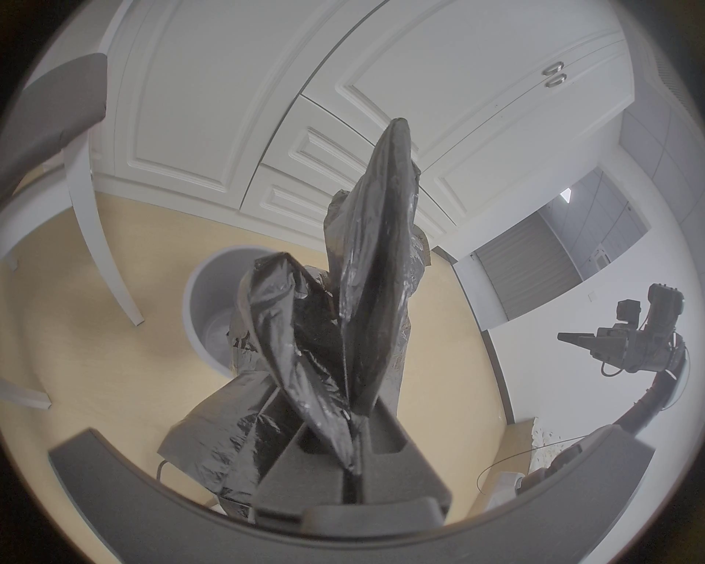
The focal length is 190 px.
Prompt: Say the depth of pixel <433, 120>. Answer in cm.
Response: 36.5 centimeters.

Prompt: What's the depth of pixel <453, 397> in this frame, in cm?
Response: 94.7 centimeters.

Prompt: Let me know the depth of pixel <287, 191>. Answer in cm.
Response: 48.8 centimeters.

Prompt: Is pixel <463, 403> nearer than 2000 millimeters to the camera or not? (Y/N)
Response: Y.

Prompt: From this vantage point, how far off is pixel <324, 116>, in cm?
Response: 32.7 centimeters.

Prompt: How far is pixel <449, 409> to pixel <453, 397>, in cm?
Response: 10.1 centimeters.

